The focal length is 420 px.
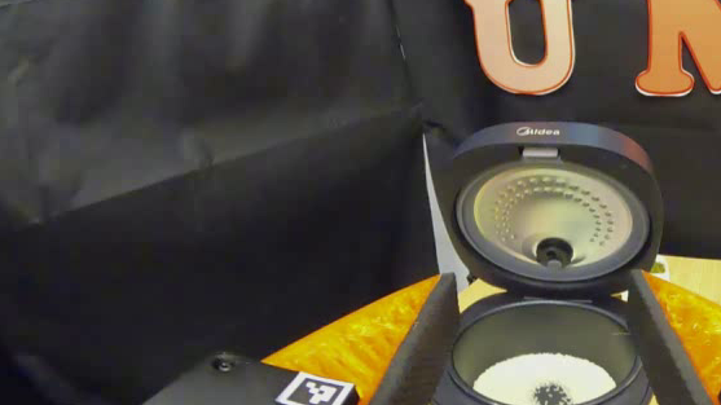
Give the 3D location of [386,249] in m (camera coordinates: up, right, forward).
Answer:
(-0.152, 0.069, 1.206)

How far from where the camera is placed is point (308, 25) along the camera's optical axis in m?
0.912

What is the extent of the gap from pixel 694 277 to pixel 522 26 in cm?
74.1

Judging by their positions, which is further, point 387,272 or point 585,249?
point 387,272

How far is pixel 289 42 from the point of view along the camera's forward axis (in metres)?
0.884

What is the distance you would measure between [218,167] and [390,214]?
54.6 cm

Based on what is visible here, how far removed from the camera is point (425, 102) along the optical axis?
1.163m

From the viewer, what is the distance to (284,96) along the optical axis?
888mm

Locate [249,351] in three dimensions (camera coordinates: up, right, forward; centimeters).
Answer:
(-40.9, -30.4, 93.5)

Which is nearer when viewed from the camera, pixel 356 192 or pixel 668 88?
pixel 668 88

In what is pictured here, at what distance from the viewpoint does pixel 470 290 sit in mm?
831

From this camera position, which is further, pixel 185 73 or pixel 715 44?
pixel 185 73

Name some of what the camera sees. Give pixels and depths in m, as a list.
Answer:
- rice cooker (543, 366): 0.484 m

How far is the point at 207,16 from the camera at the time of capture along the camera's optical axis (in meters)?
0.748

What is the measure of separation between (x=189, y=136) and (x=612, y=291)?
0.746 m

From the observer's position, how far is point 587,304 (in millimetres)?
437

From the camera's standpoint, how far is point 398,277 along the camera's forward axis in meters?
1.274

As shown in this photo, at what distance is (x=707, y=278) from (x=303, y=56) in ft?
3.329
